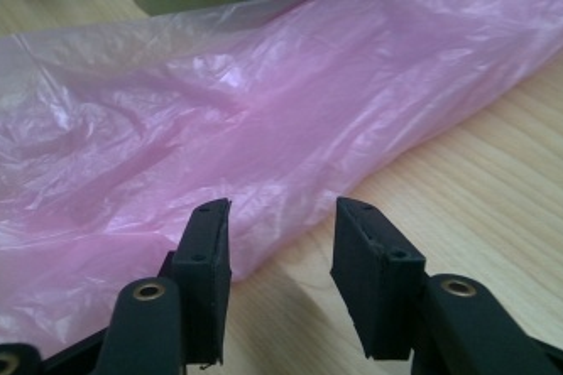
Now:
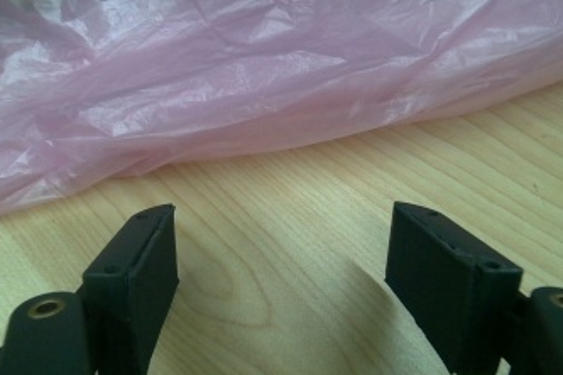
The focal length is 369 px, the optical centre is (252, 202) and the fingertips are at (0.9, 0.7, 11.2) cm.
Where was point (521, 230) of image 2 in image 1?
out of view
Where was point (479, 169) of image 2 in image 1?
[527, 175]
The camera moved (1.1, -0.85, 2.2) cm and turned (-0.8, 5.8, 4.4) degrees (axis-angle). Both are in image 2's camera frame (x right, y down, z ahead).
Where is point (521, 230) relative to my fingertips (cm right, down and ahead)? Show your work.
Match in image 1: out of view, so can't triangulate
Estimated depth ≈ 12.0 cm
Right of the camera = (x - centre x) × depth / focal length = (521 - 252) × 12.0 / 369 = 8.7 cm
Down from the camera = (y - centre y) × depth / focal length = (230 - 202) × 12.0 / 369 = 0.9 cm
Offset = (right, down, depth) - fingertips = (8.7, 0.9, 12.0) - (0.9, 0.7, 11.2) = (7.8, 0.2, 0.8) cm
If I closed now, would that point be between the fingertips? no
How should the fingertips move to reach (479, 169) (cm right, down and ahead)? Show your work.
Match in image 1: (527, 175)
Lens distortion: small
Without the rotation = (527, 175) rotated by (0.8, -5.8, -4.4) degrees = (470, 153)
Disparity in y = 153 - 169 = -16 px
Pixels from centre = 153 - 202 = -49 px
Depth = (focal length × move down - pixels from centre × move ahead) / disparity = (369 × (-0.85) - (-49) × 2.2) / (-16) = (-313.65 - (-107.8)) / (-16) = -205.85 / (-16) = 12.9 cm
Right of the camera = (x - centre x) × depth / focal length = (479 - 252) × 12.9 / 369 = 7.9 cm
Down from the camera = (y - centre y) × depth / focal length = (169 - 202) × 12.9 / 369 = -1.2 cm
Offset = (right, down, depth) - fingertips = (7.9, -1.2, 12.9) - (0.9, 0.7, 11.2) = (7.0, -1.9, 1.7) cm
If I closed now, would that point be between the fingertips? no
